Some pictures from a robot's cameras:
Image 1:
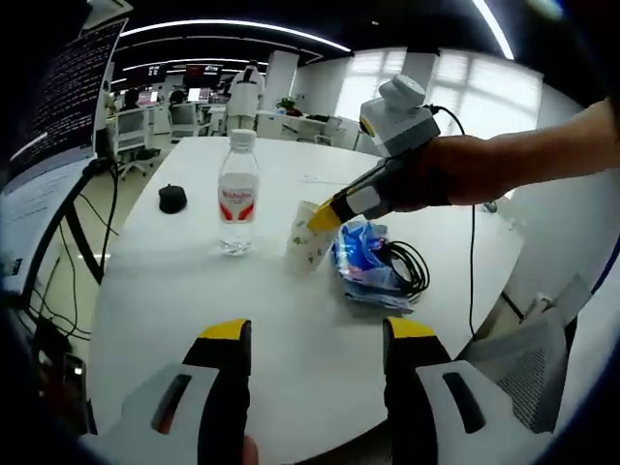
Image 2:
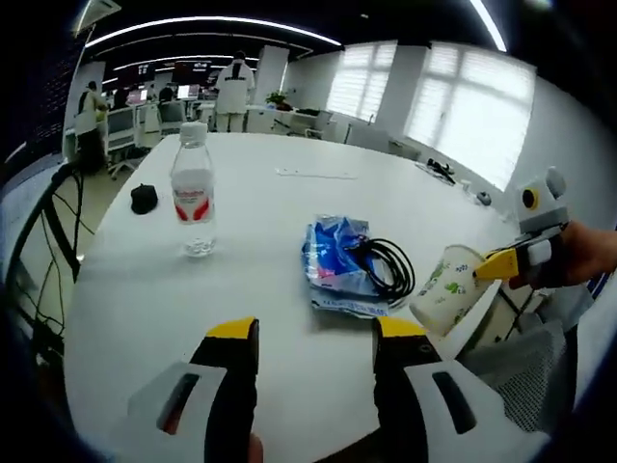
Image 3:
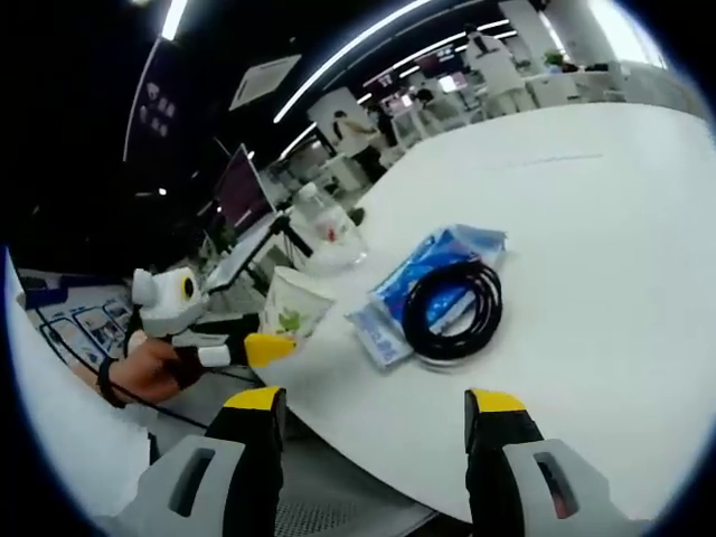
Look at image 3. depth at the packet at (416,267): 29.4 cm
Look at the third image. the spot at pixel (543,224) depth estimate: 25.3 cm
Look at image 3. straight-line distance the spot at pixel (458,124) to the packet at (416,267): 271.8 cm
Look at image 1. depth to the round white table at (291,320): 23.0 cm
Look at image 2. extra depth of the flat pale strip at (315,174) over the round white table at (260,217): 25.7 cm
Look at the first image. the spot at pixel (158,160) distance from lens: 225.5 cm
